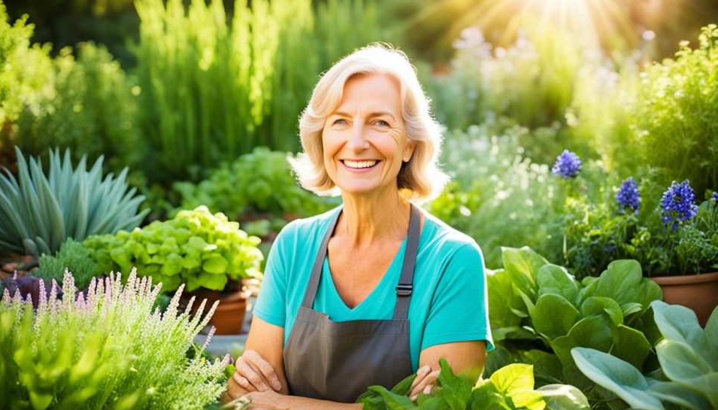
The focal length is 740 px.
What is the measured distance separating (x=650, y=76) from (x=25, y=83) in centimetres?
417

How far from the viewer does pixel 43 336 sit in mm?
1860

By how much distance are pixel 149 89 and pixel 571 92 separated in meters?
3.96

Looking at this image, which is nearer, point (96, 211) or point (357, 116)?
point (357, 116)

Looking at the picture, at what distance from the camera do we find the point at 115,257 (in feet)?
11.1

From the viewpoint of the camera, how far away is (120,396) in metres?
2.02

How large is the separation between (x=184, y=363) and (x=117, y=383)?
283 mm

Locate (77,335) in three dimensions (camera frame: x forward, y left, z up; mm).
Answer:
(2002, 754, -351)

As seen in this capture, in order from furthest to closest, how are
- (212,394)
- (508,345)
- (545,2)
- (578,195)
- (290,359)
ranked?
(545,2) → (578,195) → (508,345) → (290,359) → (212,394)

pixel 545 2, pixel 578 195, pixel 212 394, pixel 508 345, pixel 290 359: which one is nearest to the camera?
pixel 212 394

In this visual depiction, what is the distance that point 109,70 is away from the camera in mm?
5793

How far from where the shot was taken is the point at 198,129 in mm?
6557

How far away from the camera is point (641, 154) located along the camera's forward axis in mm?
3636

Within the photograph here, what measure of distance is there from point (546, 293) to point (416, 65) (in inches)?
239

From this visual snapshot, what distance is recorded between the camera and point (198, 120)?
658cm

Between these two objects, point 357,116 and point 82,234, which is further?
point 82,234

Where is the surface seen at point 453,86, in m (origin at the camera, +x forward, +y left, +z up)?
(7.70, -0.99, 1.24)

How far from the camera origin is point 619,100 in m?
4.56

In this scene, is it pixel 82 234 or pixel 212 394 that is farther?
pixel 82 234

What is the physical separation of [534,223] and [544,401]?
66.0 inches

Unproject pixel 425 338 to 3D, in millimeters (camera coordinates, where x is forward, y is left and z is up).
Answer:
(2433, -217, -437)

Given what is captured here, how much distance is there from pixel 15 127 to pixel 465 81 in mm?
4513

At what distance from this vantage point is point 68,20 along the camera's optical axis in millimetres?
14533
